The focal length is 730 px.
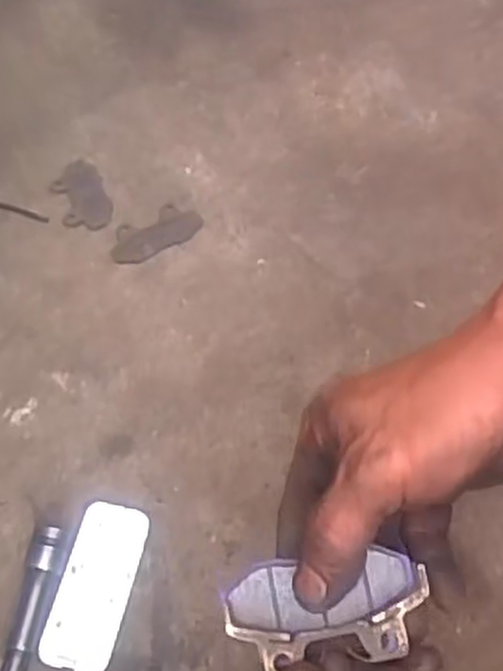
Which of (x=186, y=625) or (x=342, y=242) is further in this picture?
(x=342, y=242)

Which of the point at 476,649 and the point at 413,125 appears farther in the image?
the point at 413,125

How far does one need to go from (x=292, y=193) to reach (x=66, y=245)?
0.189m

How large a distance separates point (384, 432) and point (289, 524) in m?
0.064

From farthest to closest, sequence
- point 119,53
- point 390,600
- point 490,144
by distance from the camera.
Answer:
point 119,53
point 490,144
point 390,600

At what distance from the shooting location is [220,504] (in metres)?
0.471

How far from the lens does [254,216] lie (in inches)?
23.06

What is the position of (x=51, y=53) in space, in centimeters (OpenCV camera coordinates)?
(-20.1, -28.4, 70.7)

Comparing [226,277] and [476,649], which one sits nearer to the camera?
[476,649]

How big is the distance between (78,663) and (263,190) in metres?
0.367

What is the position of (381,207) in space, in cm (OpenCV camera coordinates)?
(10.6, -10.5, 58.8)

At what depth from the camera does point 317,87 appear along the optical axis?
654 millimetres

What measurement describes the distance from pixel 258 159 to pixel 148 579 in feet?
1.135

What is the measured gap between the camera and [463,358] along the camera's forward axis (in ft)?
0.887

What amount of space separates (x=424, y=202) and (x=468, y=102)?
0.118 m

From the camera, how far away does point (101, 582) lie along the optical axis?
45.6 centimetres

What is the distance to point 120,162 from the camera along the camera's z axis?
2.046 ft

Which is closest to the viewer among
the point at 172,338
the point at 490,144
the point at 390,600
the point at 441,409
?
the point at 441,409

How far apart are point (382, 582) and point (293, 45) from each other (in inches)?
21.08

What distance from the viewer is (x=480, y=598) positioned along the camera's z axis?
0.432 meters

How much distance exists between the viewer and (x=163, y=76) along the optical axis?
676mm

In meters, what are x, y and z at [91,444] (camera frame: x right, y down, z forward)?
(-0.108, 0.072, 0.498)

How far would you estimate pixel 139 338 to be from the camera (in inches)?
21.19
